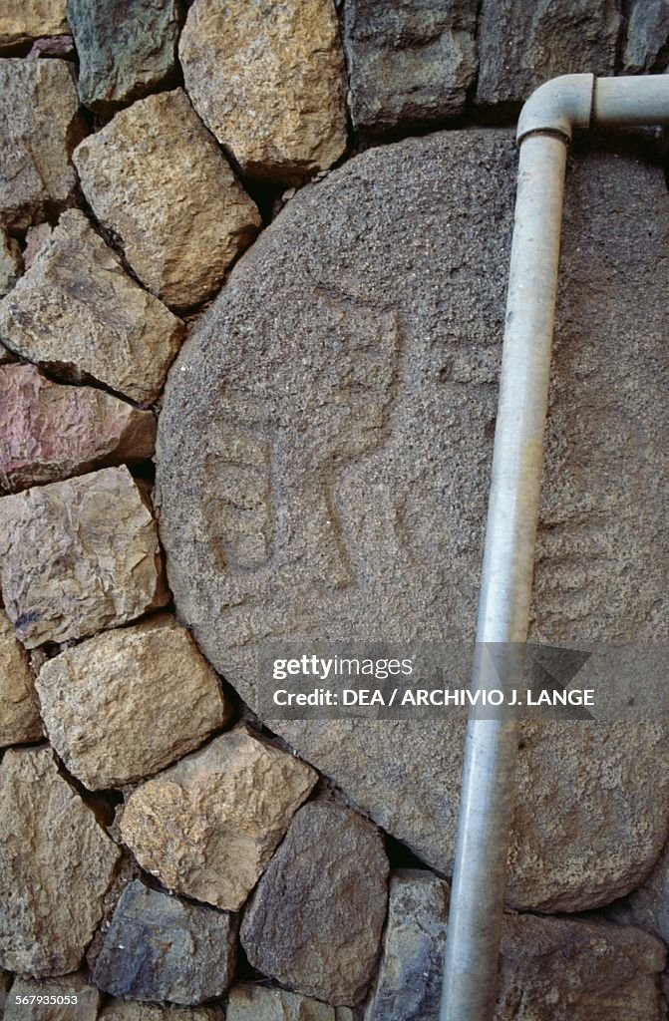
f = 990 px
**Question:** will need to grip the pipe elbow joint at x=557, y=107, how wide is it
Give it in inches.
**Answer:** About 2.2in.

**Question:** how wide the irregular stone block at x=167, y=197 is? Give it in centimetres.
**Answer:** Just about 13.7cm.

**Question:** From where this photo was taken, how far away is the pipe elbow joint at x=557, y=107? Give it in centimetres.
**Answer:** The depth is 88.9cm.

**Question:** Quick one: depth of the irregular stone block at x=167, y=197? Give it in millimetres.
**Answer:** I'd say 995mm.

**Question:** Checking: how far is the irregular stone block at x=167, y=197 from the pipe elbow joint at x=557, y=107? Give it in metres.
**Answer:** Approximately 0.387m.

